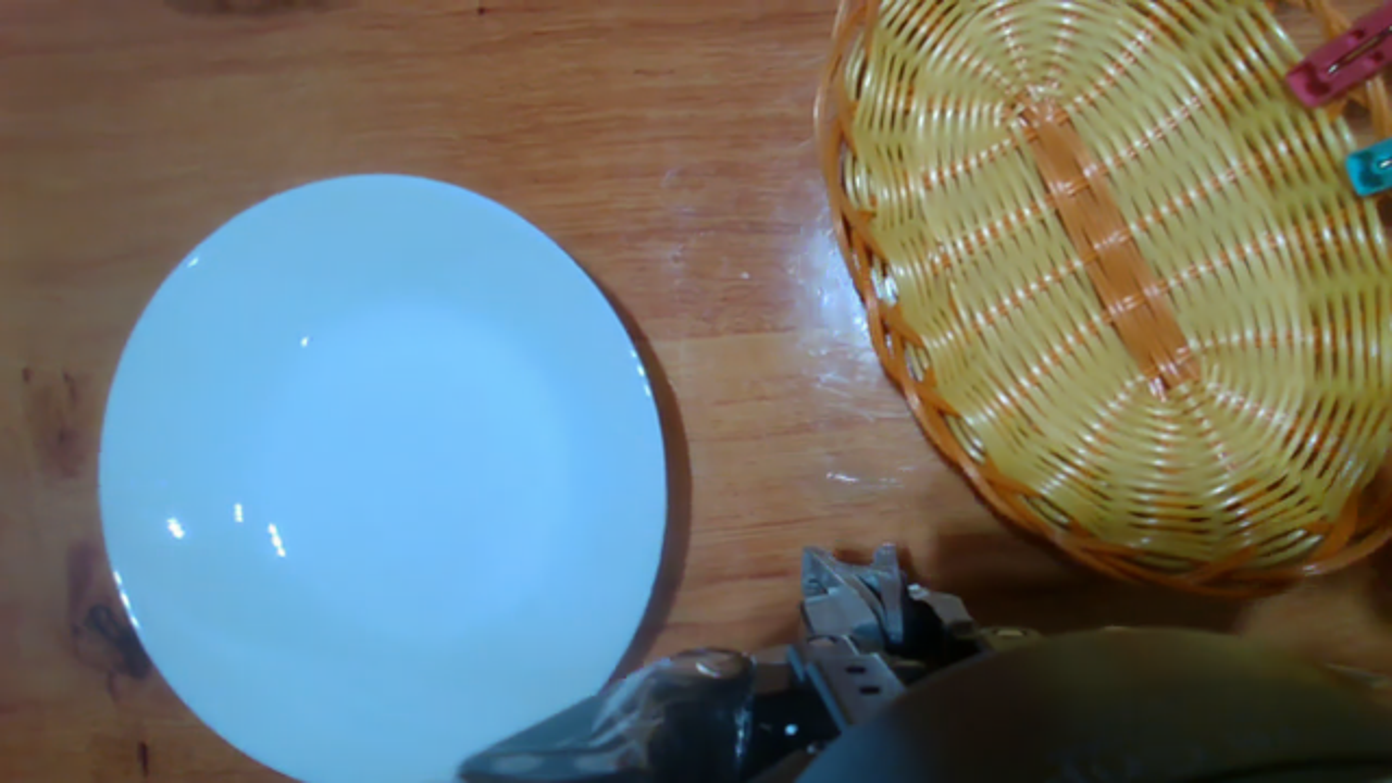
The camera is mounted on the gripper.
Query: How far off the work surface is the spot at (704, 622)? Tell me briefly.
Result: Its height is 0 mm.
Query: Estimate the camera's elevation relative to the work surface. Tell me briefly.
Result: It's 332 mm up.
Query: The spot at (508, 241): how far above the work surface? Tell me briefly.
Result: Its height is 28 mm.
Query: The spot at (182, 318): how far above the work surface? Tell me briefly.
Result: Its height is 30 mm.
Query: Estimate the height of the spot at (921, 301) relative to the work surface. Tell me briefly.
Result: Its height is 24 mm.
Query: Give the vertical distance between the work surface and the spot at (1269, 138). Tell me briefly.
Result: Its height is 17 mm.
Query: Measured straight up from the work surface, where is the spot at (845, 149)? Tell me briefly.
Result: It's 29 mm up.
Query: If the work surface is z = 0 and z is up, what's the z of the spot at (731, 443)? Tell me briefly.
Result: It's 0 mm up.
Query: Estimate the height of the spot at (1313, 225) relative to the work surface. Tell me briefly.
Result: Its height is 18 mm.
